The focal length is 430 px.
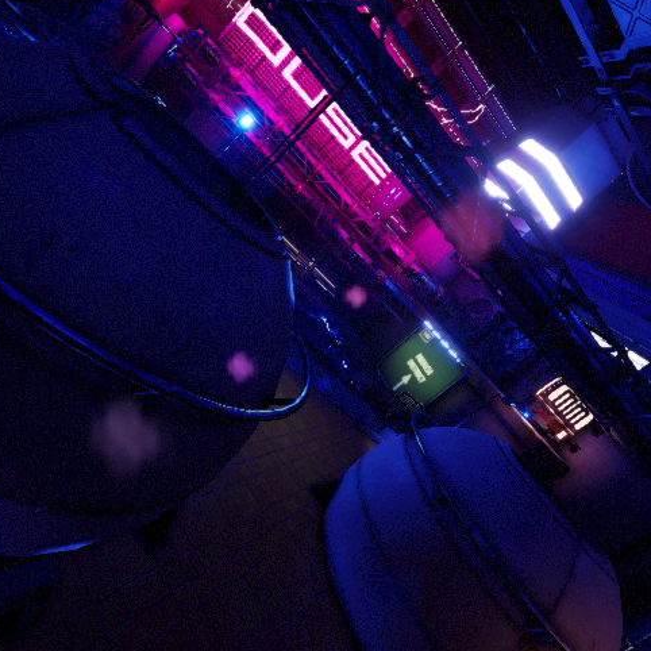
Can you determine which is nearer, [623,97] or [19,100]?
[19,100]

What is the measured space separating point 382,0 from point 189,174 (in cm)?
910

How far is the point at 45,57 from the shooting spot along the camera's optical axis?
4.84 metres

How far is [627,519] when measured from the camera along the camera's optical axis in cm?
2111

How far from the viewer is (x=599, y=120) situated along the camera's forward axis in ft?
130

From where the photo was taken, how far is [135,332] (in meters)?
4.38

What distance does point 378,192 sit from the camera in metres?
42.9

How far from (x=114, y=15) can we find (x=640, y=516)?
53.0 meters

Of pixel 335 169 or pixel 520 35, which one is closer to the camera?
pixel 335 169

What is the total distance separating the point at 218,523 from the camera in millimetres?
8920

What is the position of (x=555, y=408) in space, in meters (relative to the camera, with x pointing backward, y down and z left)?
(-22.88, 4.30, -11.80)

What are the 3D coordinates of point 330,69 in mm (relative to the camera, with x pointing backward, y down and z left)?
(-11658, -6875, -88)

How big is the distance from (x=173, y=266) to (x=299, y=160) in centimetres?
3797

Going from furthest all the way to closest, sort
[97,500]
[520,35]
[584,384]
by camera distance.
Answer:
[520,35], [584,384], [97,500]

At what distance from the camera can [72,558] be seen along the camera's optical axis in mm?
6121

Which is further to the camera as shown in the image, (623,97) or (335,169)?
(335,169)

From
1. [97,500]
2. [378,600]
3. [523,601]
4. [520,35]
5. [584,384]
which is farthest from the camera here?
[520,35]

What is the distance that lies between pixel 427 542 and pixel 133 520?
21.1 ft

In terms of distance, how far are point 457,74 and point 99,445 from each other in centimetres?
4677

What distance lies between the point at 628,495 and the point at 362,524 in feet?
59.4

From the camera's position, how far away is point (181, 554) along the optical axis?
767cm

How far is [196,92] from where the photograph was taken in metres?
35.2

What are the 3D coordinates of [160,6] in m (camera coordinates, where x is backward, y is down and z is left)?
(-41.39, -31.03, 16.20)
